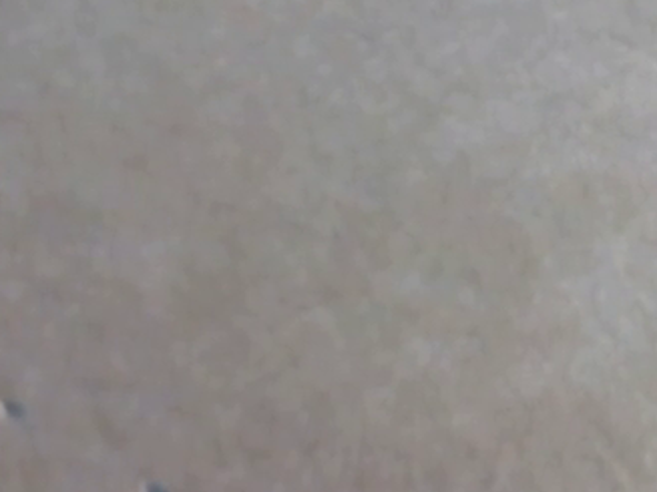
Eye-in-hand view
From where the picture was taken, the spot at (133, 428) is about 124 mm away.
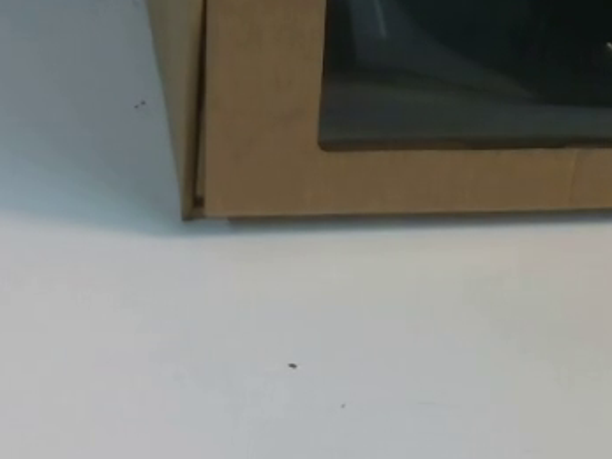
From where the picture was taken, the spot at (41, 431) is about 333 mm away.
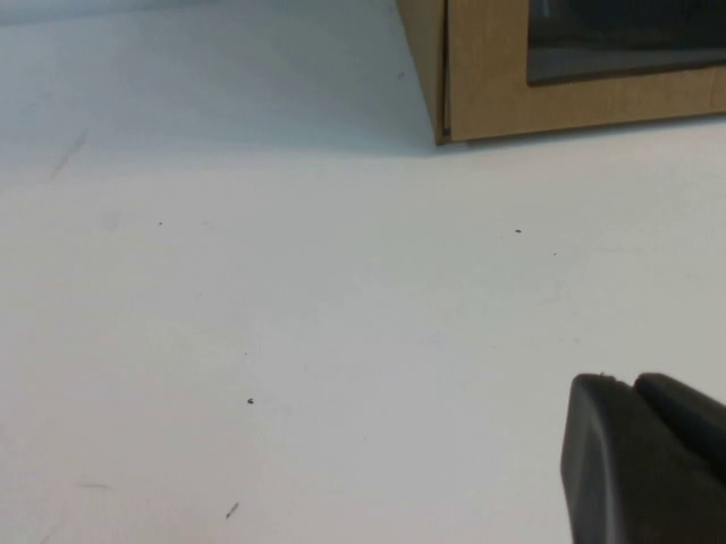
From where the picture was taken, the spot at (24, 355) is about 330 mm away.
